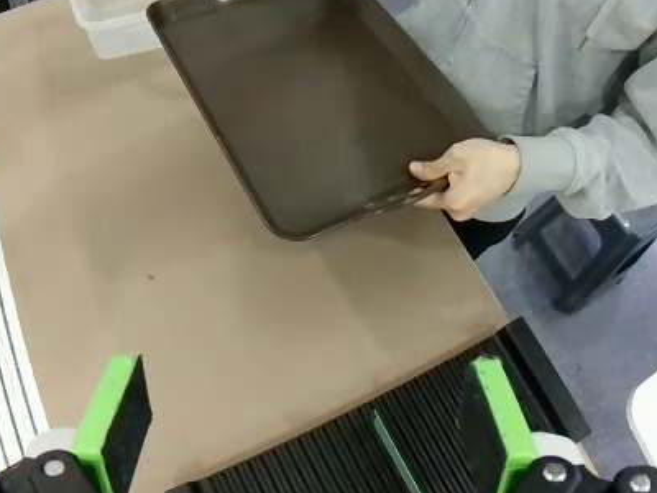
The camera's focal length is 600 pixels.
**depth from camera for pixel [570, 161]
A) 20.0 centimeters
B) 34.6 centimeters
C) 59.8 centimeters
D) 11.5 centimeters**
C

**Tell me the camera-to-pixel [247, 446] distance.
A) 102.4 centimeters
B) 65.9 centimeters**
B

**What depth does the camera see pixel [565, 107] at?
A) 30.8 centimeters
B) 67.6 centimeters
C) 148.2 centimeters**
B

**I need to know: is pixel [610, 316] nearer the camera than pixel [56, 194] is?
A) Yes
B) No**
B

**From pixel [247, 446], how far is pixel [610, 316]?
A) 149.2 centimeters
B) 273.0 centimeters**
A

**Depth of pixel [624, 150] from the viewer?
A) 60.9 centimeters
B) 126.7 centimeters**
A

